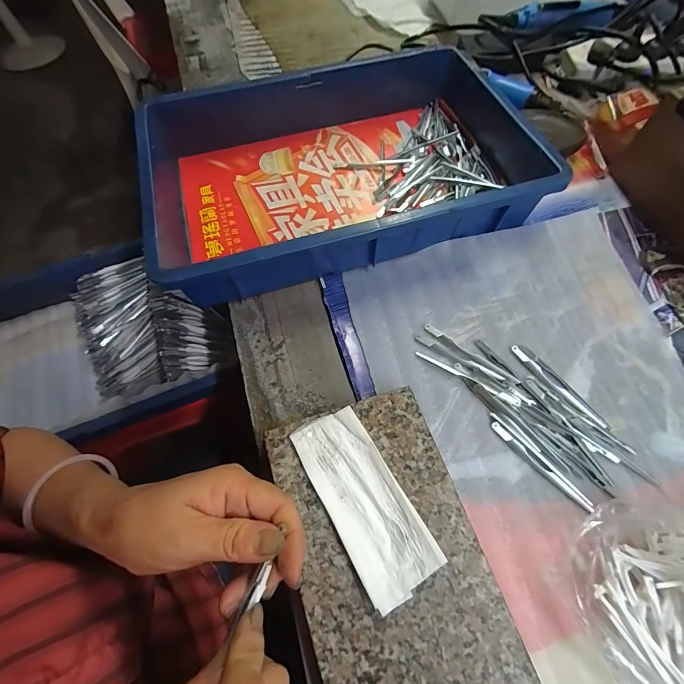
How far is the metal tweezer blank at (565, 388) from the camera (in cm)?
32.6
